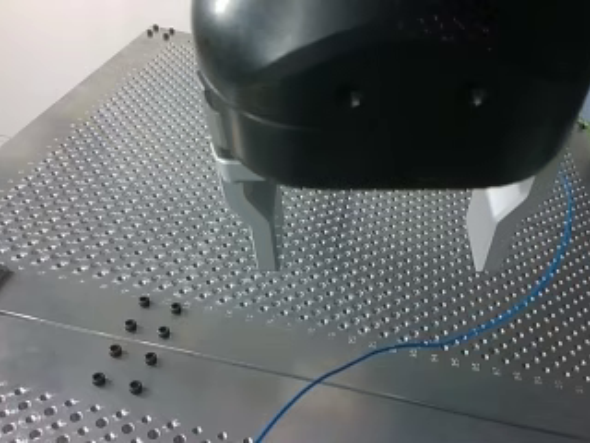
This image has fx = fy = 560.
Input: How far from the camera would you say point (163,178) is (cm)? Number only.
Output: 69.5
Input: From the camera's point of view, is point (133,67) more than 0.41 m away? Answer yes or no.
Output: yes
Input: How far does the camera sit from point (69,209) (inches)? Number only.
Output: 24.6
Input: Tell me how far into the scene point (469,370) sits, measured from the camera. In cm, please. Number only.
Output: 51.2
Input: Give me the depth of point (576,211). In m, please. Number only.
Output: 0.761
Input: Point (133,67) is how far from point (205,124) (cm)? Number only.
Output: 20.6
